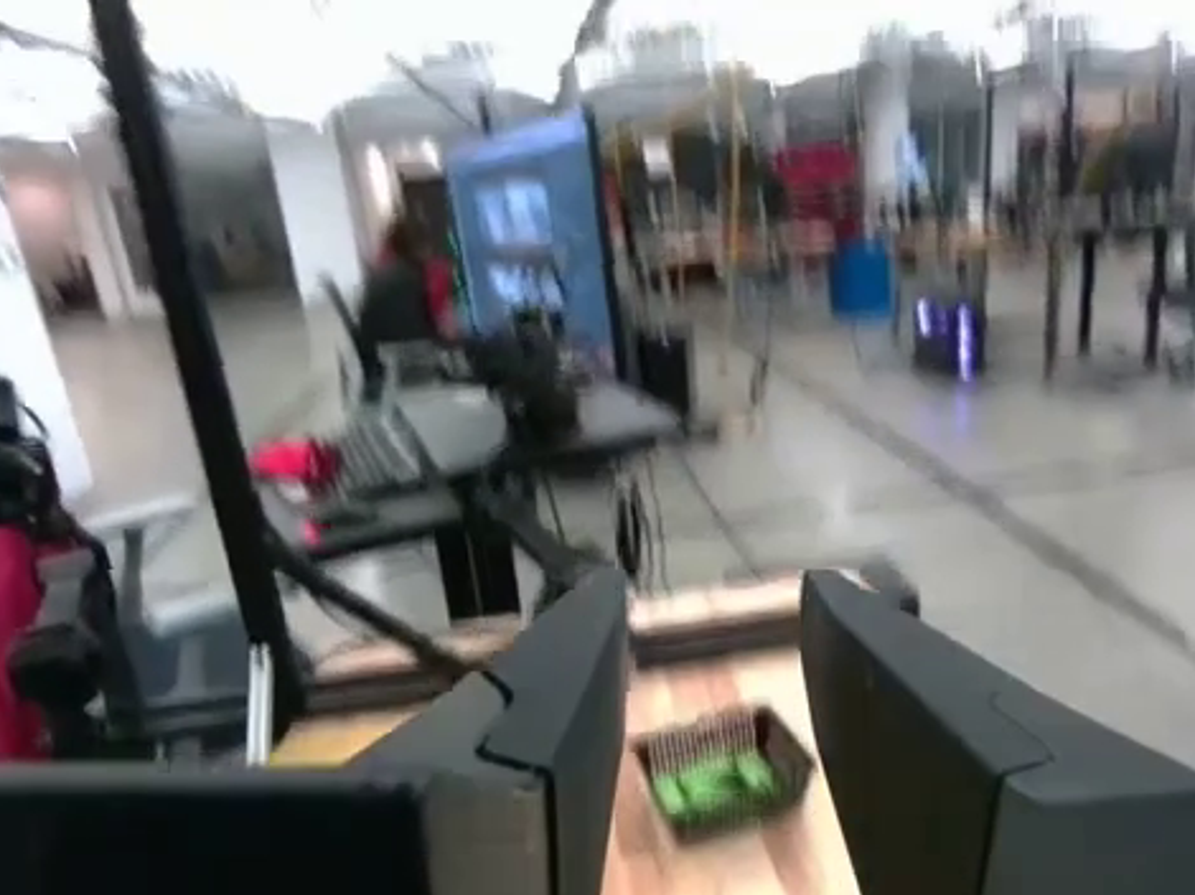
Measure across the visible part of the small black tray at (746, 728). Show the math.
Physical size ≈ 11.2 cm
Edge pixels: (710, 714), (744, 826)
Size in pixels = sqrt((744 - 710)^2 + (826 - 714)^2) = 117 px
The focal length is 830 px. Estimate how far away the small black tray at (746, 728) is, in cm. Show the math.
Distance = focal length * physical size / size in pixels = 830 * 11.2 / 117 = 79.5 cm
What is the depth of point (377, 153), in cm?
504.0
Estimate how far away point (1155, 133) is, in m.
5.04
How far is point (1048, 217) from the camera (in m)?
5.41
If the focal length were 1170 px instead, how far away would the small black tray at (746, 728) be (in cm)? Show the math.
Distance = focal length * physical size / size in pixels = 1170 * 11.2 / 117 = 112.0 cm
